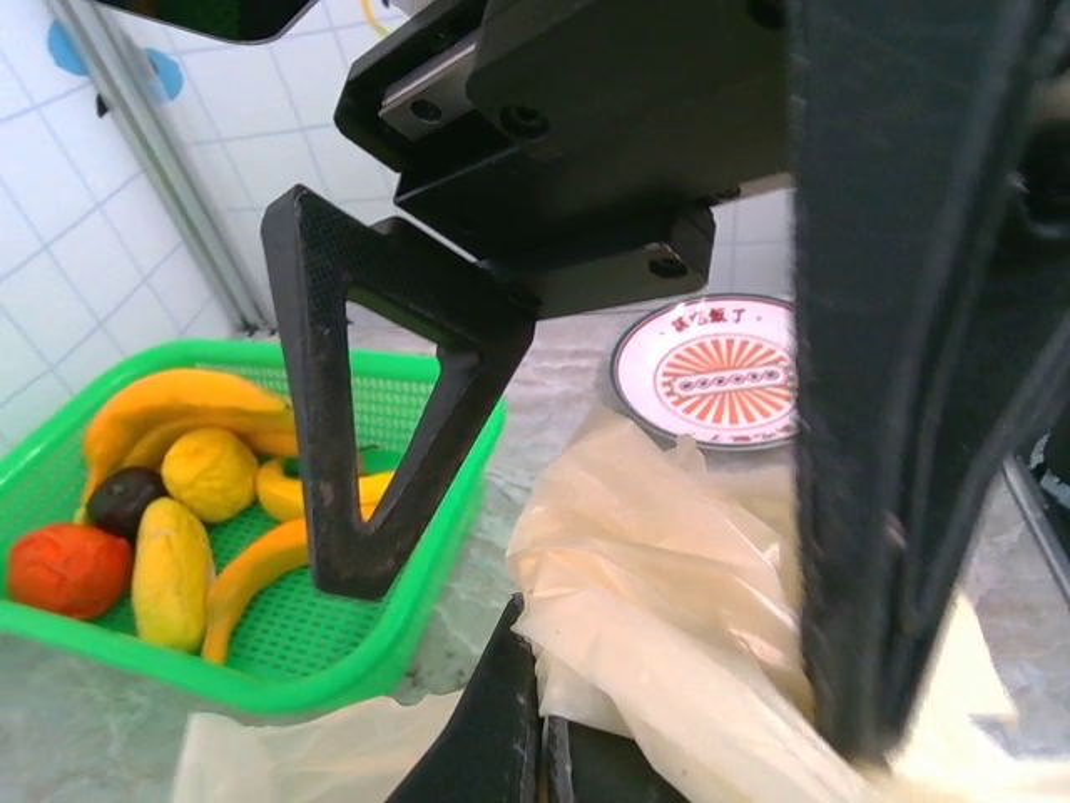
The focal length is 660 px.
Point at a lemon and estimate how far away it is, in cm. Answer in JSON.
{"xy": [209, 469], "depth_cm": 50.3}
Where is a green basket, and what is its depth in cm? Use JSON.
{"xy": [310, 651], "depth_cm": 43.5}
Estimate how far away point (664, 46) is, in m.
0.082
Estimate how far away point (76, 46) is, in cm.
59.8
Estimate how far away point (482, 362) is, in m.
0.154
